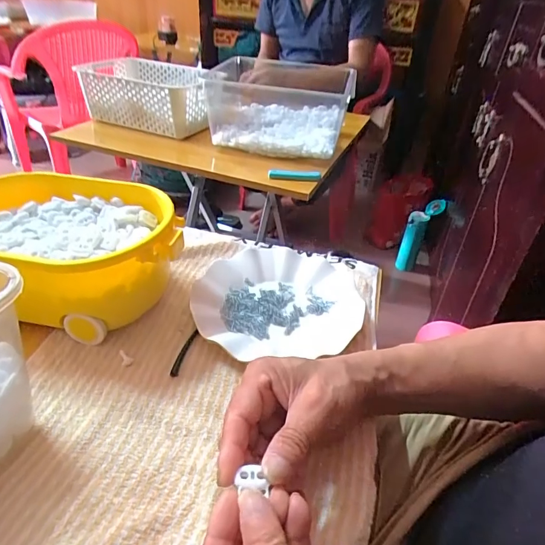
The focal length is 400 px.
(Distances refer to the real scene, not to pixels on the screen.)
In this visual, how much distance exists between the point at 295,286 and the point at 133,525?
291 mm

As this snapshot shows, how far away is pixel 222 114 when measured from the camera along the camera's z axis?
1.010m

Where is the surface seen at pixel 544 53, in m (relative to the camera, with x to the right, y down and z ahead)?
(0.389, -0.314, 0.577)

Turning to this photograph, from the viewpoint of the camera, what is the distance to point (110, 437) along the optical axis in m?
0.324

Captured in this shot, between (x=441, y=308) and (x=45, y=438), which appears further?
(x=441, y=308)

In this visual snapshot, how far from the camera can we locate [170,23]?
7.482ft

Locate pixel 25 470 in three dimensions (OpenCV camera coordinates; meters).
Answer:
(-0.185, 0.148, 0.301)

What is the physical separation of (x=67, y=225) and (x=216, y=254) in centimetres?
18.3

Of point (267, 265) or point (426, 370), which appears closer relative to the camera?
point (426, 370)

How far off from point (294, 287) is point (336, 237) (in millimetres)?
1220

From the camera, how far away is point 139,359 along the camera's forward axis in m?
0.388

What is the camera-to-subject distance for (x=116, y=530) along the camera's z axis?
0.269 meters

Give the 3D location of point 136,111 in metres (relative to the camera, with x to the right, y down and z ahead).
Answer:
(-0.304, -0.359, 0.898)

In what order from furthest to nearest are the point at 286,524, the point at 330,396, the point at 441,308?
the point at 441,308, the point at 330,396, the point at 286,524

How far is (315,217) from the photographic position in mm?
1579

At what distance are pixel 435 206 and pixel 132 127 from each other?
979 millimetres

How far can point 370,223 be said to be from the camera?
1668 mm

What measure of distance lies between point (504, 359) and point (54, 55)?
1500 millimetres

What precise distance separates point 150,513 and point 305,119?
0.918 metres

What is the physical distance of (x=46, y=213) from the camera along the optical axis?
17.59 inches

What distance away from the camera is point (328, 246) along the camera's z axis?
1.704 metres

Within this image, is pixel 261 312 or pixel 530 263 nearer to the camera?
pixel 261 312

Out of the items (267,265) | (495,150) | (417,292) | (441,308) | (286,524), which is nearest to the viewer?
(286,524)
